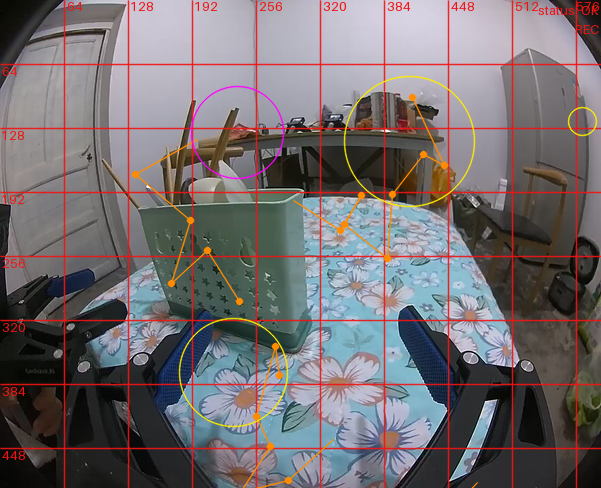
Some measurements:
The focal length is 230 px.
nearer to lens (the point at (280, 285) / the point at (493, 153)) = The point at (280, 285).
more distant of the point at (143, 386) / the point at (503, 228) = The point at (503, 228).
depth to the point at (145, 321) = 0.23 metres.
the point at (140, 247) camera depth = 1.31 metres.
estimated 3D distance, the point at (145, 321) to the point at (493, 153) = 2.39 metres.
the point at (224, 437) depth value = 0.12 metres.
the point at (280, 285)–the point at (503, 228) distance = 0.97 metres.
